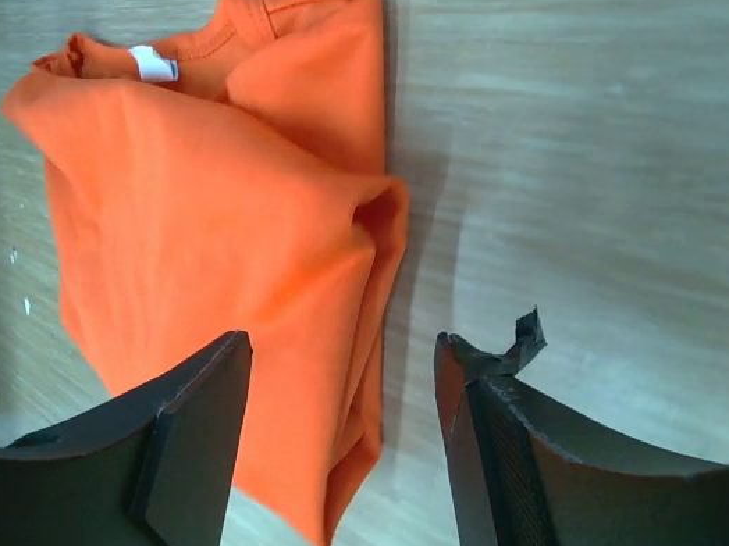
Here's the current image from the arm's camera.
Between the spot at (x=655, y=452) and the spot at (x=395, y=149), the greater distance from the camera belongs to the spot at (x=395, y=149).
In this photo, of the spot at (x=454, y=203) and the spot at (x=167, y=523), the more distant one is the spot at (x=454, y=203).
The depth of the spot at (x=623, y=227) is 15.9 cm.
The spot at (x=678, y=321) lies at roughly 15.6 cm from the camera.
